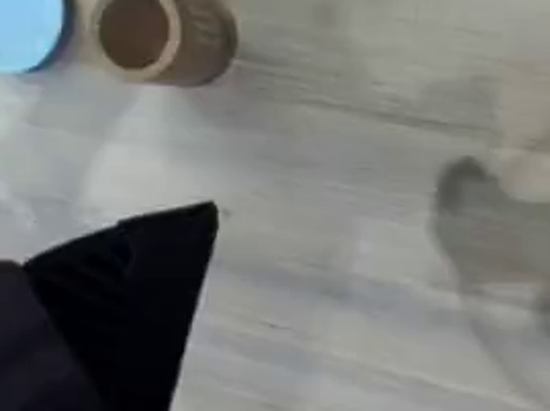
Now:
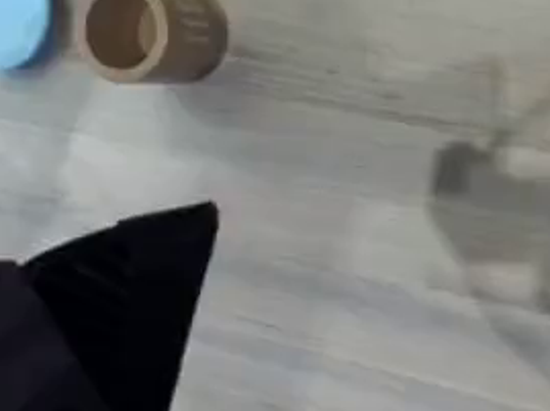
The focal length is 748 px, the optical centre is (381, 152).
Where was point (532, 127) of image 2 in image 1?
[533, 133]
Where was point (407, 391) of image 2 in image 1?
[408, 392]
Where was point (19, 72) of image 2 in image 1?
[31, 75]
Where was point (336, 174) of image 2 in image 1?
[340, 176]
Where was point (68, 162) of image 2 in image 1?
[76, 164]
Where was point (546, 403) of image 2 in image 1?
[546, 404]
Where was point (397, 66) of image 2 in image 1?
[401, 70]
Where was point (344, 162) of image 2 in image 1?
[348, 164]
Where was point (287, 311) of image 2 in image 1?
[290, 312]
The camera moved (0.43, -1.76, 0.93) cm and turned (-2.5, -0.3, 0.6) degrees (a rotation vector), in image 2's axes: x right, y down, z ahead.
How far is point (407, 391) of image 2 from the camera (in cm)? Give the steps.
In image 1: (408, 392)
Lens distortion: small
Without the rotation = (408, 392) rotated by (2.5, 0.3, -0.6) degrees = (414, 356)
Disparity in y = 356 - 391 = -35 px
Pixels from centre = 356 - 152 = 204 px
Depth = (focal length * move down - pixels from centre * move ahead) / disparity = (748 * (-1.76) - 204 * 0.93) / (-35) = (-1316.48 - 189.72) / (-35) = -1506.2 / (-35) = 43.0 cm
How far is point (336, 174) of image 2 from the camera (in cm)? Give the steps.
In image 1: (340, 176)
Lens distortion: small
Without the rotation = (340, 176) rotated by (2.5, 0.3, -0.6) degrees = (344, 144)
Disparity in y = 144 - 174 = -30 px
Pixels from centre = 144 - 152 = -8 px
Depth = (focal length * move down - pixels from centre * move ahead) / disparity = (748 * (-1.76) - (-8) * 0.93) / (-30) = (-1316.48 - (-7.44)) / (-30) = -1309.04 / (-30) = 43.6 cm
